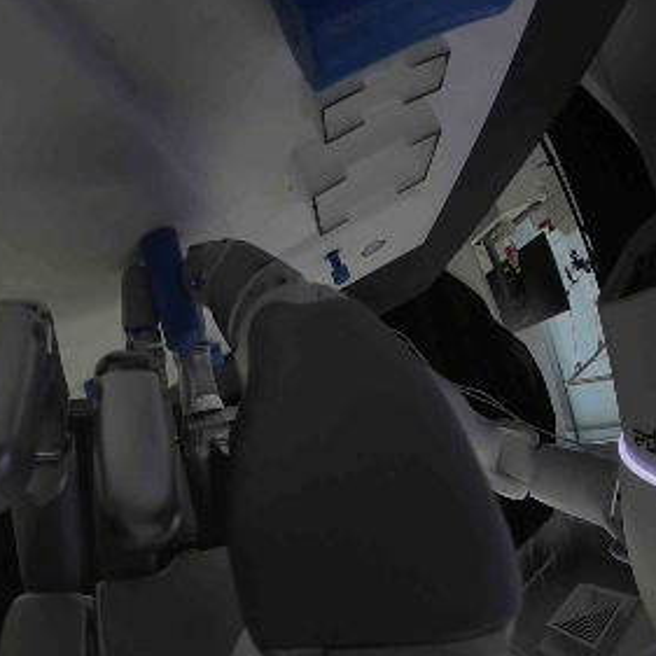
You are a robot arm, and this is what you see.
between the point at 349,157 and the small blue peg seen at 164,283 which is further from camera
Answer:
The point at 349,157
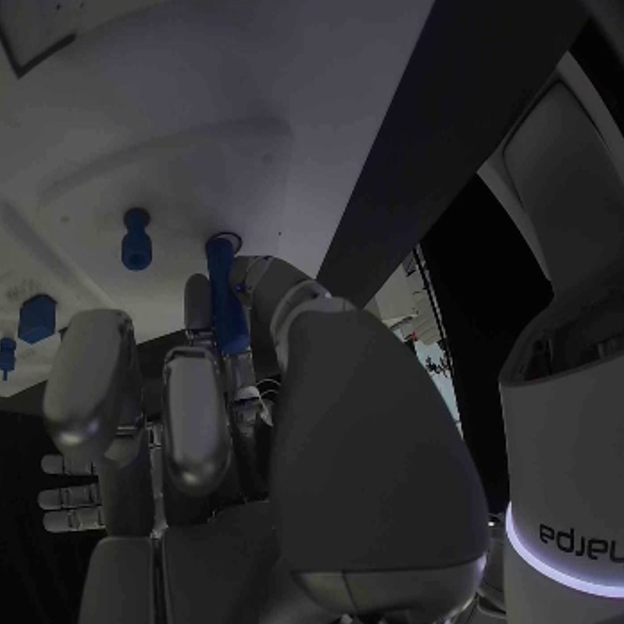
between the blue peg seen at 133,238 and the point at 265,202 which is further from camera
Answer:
The point at 265,202
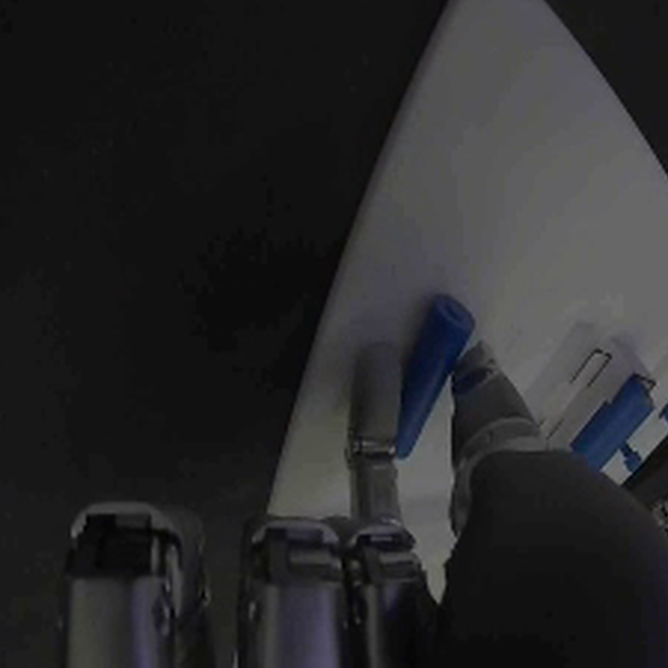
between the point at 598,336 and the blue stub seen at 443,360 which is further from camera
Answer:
The point at 598,336
